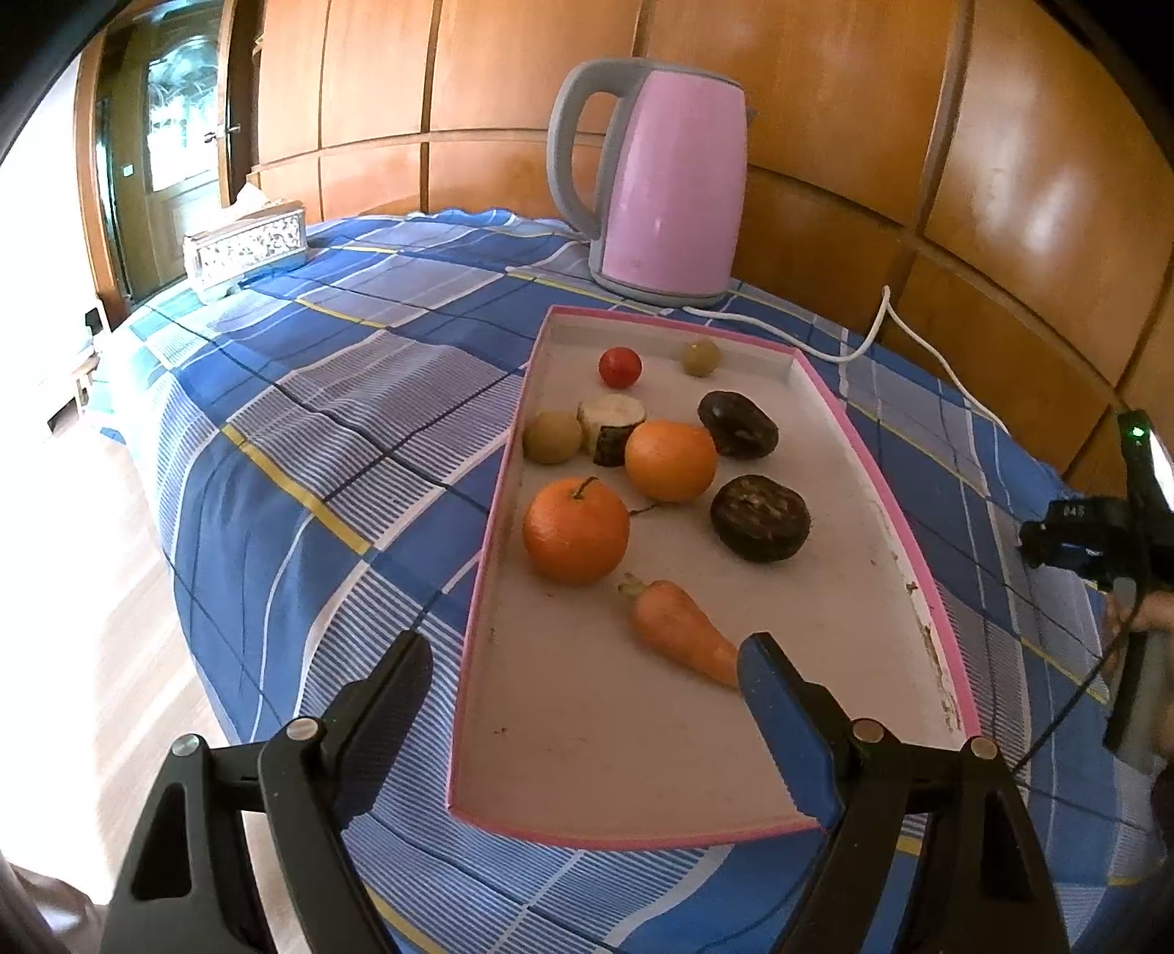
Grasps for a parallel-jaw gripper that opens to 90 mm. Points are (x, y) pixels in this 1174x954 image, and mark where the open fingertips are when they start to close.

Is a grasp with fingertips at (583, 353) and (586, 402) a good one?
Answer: No

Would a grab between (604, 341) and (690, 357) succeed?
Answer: No

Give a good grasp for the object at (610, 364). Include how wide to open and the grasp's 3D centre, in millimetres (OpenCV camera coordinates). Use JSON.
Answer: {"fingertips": [[568, 371], [668, 384]], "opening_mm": 64, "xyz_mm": [22, -85, 275]}

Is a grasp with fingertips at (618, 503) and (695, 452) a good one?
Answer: Yes

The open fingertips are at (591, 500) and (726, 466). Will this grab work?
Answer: Yes

